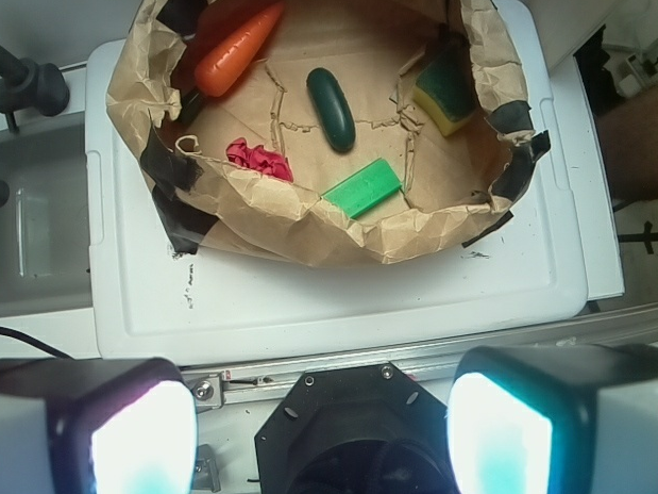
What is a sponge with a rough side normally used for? It is normally used for scrubbing and wiping dishes or surfaces clean.
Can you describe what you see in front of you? I see an open brown paper bag with black tape on it, resting on a white surface. Inside are an orange carrot, a dark green cucumber-like object, a bright green block, a crumpled pinkish-red item and a yellow and green sponge. Parts of my gripper are visible along the bottom, with a grey basin-like area off to the left.
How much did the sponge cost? I can't tell from the photo.
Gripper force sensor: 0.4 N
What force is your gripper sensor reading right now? My gripper force sensor reads 0.4 N.
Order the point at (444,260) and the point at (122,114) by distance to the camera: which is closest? the point at (122,114)
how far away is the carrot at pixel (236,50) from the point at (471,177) Best guess: 220mm.
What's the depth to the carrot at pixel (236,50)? 278mm.
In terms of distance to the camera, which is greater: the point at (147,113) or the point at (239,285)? The point at (239,285), I'd say.
